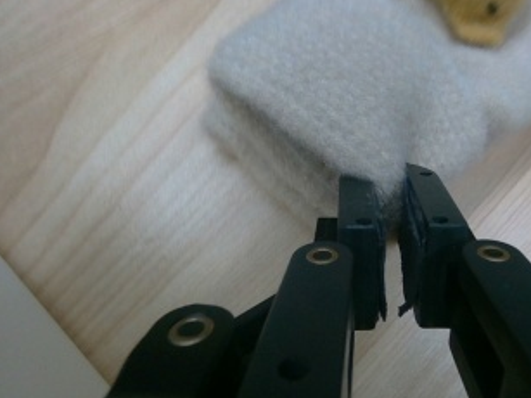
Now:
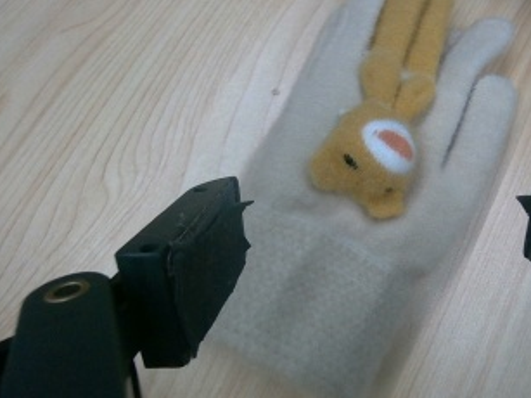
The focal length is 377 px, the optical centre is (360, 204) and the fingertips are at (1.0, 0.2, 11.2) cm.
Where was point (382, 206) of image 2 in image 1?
[477, 26]
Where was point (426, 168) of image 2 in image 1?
out of view
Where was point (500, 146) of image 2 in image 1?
out of view
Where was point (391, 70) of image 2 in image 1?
out of view
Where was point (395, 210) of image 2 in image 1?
[492, 37]
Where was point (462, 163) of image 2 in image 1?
out of view
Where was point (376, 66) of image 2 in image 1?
out of view
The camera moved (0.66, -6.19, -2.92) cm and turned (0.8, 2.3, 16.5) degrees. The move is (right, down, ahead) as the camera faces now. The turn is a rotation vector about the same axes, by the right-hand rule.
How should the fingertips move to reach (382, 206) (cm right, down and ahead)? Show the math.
In image 1: (477, 26)
Lens distortion: small
Corrected for the turn = (477, 26) rotated by (-0.8, -2.3, -16.5) degrees = (407, 11)
Parallax in y = 11 - 206 = -195 px
Pixels from centre = 11 - 204 = -193 px
Depth = (focal length · move down - pixels from centre · move ahead) / parallax = (377 · (-6.19) - (-193) · (-2.92)) / (-195) = (-2333.63 - 563.56) / (-195) = -2897.19 / (-195) = 14.9 cm
Right of the camera = (x - centre x) · depth / focal length = (382 - 360) · 14.9 / 377 = 0.9 cm
Down from the camera = (y - centre y) · depth / focal length = (206 - 204) · 14.9 / 377 = 0.1 cm
From the fingertips = (right, down, depth) - fingertips = (0.9, 0.1, 14.9) - (1.0, 0.2, 11.2) = (-0.1, -0.1, 3.7) cm
Between the fingers? no
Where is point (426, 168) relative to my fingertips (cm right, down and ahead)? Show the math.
In image 1: out of view, so can't triangulate
Depth ≈ 15.8 cm
Right of the camera = (x - centre x) · depth / focal length = (426 - 360) · 15.8 / 377 = 2.8 cm
Down from the camera = (y - centre y) · depth / focal length = (168 - 204) · 15.8 / 377 = -1.5 cm
From the fingertips = (right, down, depth) - fingertips = (2.8, -1.5, 15.8) - (1.0, 0.2, 11.2) = (1.8, -1.7, 4.6) cm
Between the fingers? no
